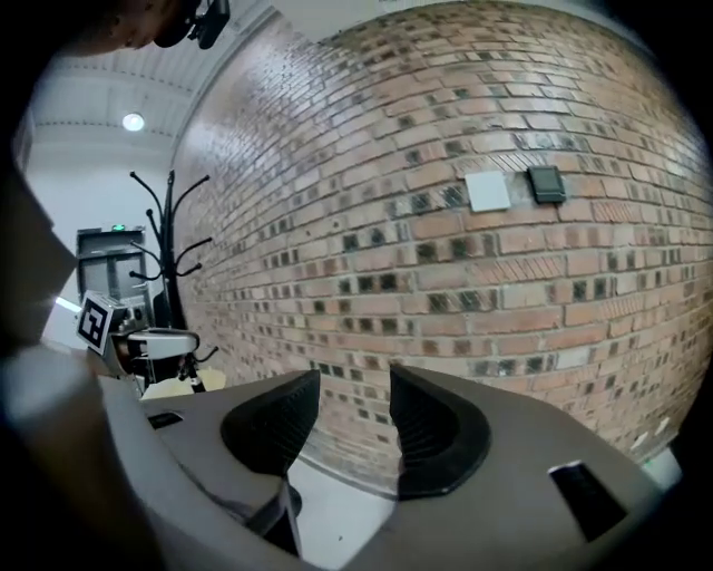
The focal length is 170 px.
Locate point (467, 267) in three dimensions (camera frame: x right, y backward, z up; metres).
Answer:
(0.266, -0.357, 0.047)

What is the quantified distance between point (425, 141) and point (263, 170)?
67.2cm

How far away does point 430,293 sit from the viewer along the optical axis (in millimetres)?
406

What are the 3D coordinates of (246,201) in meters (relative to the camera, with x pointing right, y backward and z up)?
(-0.537, -0.695, 0.421)

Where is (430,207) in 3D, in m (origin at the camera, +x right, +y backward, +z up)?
(0.184, -0.373, 0.194)

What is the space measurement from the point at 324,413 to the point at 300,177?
99.5cm

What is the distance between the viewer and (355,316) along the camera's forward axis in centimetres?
51.2

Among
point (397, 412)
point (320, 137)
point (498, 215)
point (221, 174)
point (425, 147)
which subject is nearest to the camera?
point (397, 412)

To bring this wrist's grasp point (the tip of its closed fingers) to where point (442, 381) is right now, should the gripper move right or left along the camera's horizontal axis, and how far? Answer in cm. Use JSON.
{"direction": "right", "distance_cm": 5.0}

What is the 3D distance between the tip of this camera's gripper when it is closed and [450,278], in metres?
0.369

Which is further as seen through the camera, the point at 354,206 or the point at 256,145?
the point at 256,145

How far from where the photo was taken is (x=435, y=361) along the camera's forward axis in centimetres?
42.3

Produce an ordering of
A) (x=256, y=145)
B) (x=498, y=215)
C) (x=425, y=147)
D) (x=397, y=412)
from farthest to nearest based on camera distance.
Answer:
(x=256, y=145)
(x=425, y=147)
(x=498, y=215)
(x=397, y=412)

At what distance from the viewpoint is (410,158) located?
1.211 feet

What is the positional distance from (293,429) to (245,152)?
1149 millimetres

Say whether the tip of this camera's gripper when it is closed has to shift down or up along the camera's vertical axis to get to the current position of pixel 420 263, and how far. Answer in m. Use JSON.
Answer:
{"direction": "up", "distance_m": 0.111}

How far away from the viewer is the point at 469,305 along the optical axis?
0.366 metres

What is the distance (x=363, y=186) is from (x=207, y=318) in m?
1.669

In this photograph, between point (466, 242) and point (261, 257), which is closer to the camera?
point (466, 242)

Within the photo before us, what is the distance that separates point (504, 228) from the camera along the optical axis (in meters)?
0.304

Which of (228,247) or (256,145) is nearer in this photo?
(256,145)

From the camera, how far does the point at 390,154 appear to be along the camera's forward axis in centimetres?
38.9

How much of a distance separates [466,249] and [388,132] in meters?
0.390

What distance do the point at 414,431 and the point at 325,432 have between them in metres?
0.953

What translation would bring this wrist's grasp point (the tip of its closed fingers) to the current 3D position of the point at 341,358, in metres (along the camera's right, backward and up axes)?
(-0.043, -0.460, -0.200)

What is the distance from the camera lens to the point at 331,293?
54.1 centimetres

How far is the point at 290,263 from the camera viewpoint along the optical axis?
23.89 inches
